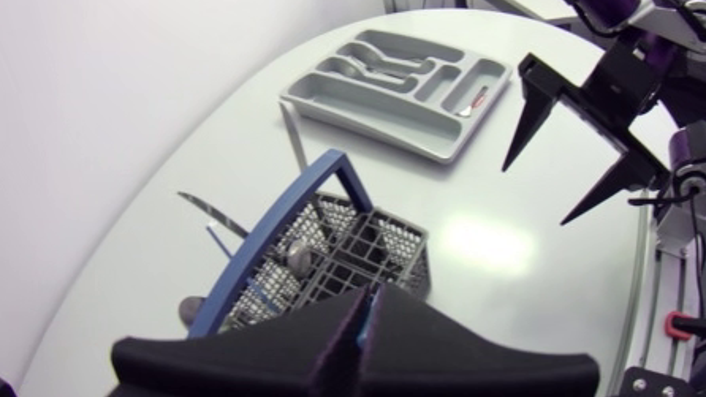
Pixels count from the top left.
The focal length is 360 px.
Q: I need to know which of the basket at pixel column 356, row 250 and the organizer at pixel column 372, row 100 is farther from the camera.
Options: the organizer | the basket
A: the organizer
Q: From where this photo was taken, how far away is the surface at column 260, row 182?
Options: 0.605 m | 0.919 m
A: 0.605 m
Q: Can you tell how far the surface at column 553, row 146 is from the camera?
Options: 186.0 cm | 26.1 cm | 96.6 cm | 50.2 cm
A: 50.2 cm
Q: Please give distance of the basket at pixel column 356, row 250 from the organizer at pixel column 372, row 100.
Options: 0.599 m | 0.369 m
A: 0.369 m
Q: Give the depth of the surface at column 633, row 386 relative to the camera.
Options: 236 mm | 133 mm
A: 236 mm
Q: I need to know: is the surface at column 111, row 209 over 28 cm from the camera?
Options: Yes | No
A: Yes
